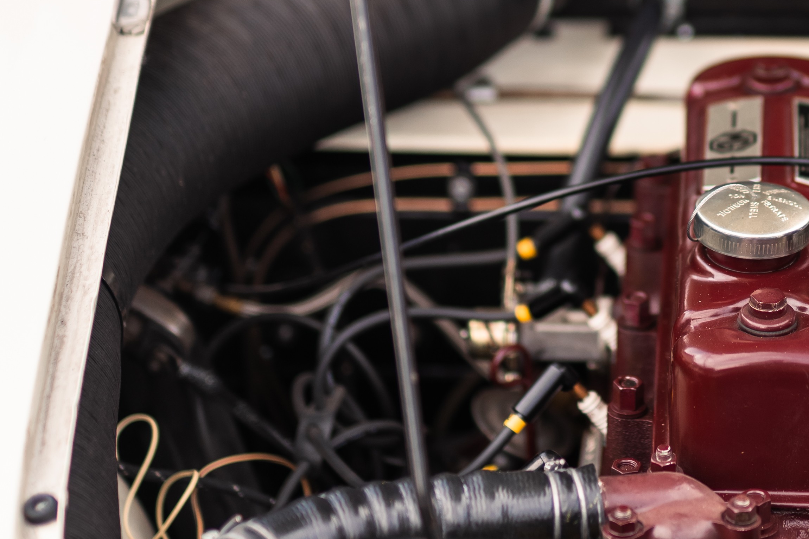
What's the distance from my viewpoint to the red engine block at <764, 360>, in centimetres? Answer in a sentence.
The red engine block at <764, 360> has a depth from the camera of 131.5 centimetres.

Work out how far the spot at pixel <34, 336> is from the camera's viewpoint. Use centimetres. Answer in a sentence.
Seen from the camera, the spot at pixel <34, 336> lies at a depth of 127.0 centimetres.

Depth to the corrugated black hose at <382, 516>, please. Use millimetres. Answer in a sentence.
The camera is separated from the corrugated black hose at <382, 516> by 1267 millimetres.

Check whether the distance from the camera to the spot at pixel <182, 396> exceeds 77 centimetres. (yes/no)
Yes.

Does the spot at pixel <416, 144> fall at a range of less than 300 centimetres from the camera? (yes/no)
Yes.

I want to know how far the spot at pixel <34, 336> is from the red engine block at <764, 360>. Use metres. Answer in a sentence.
The actual distance between the spot at pixel <34, 336> and the red engine block at <764, 360> is close to 0.367 metres.

